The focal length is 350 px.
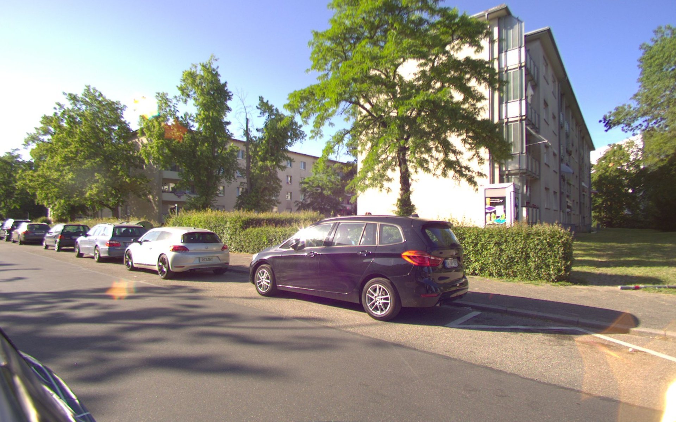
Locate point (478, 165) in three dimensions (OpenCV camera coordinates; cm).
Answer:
(783, -232, 1886)

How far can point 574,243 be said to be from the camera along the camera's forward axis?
801 cm

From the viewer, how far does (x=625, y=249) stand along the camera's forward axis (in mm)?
13446

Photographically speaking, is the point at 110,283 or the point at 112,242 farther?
the point at 112,242

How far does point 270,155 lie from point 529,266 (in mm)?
30801

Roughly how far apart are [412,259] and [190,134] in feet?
126

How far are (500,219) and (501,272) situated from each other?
218 cm

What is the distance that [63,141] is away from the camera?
132ft

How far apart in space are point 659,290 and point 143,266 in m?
12.6

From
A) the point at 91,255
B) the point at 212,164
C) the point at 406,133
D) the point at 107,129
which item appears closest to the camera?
the point at 406,133

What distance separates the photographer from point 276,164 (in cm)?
3559

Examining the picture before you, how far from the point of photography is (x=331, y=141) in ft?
51.2

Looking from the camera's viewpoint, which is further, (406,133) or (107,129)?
(107,129)

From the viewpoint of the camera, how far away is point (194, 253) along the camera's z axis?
9233 millimetres

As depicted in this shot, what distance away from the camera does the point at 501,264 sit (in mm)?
8787

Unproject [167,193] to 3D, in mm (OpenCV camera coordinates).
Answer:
(-21040, -2017, 44767)

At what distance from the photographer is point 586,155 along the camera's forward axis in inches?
1765

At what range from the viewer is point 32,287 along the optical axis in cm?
795

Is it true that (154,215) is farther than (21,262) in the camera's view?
Yes

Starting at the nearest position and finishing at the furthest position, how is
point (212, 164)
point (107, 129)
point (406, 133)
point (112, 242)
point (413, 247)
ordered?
1. point (413, 247)
2. point (406, 133)
3. point (112, 242)
4. point (212, 164)
5. point (107, 129)

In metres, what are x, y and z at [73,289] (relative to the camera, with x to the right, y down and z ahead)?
(-5.66, 1.68, 7.66)

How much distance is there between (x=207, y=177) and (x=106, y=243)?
88.0ft

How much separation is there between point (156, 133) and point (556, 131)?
33885 millimetres
